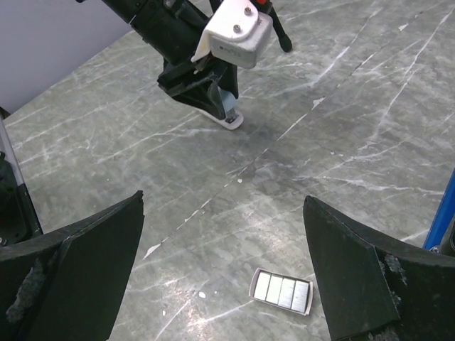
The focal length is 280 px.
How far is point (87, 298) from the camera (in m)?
0.094
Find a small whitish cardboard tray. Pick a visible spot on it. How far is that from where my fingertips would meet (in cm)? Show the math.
Where the fingertips would meet: at (222, 203), depth ≈ 14.9 cm
Small whitish cardboard tray: at (259, 270), depth ≈ 29.0 cm
Forward = object depth − fingertip depth = 29.0 − 14.9 = 14.1 cm
Right of the fingertips ≈ 3.4 cm
Down from the fingertips ≈ 8.7 cm
Total distance = √(forward² + right² + down²) = √(14.1² + 3.4² + 8.7²) = 16.9 cm
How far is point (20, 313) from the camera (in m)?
0.066
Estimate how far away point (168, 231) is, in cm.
35.1
